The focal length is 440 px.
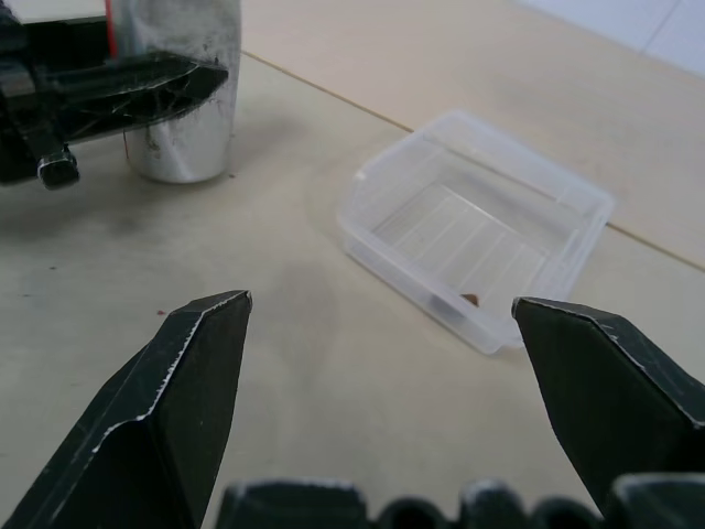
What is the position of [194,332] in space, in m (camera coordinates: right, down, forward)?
(-0.025, 0.012, 0.072)

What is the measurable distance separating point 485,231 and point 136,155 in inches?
7.32

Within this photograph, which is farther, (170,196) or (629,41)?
(629,41)

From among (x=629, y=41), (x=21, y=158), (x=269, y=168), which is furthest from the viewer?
(x=629, y=41)

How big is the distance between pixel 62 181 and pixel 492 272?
19.4cm

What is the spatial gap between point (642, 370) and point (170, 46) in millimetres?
196

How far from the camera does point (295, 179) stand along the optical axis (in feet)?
0.801

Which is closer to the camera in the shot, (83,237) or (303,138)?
(83,237)

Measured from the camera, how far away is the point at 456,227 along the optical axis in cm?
23.8

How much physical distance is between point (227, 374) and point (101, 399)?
2.8 cm

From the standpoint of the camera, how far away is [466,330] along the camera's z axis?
190 mm

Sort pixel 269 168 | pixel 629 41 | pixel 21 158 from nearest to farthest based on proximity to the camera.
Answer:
pixel 21 158
pixel 269 168
pixel 629 41

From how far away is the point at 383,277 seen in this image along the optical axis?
205mm

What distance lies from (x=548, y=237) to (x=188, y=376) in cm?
22.9

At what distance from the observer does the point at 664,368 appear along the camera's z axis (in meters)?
0.065

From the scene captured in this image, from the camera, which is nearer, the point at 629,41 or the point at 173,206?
the point at 173,206

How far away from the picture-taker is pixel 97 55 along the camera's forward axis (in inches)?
7.68

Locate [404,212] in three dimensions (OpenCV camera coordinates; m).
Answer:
(0.032, -0.027, 0.237)

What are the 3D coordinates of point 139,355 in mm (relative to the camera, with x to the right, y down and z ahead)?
(-32, 14, 67)

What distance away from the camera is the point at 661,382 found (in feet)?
0.205

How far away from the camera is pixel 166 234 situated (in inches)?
7.85

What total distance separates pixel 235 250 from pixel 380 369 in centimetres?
8.6

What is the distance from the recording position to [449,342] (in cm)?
18.8
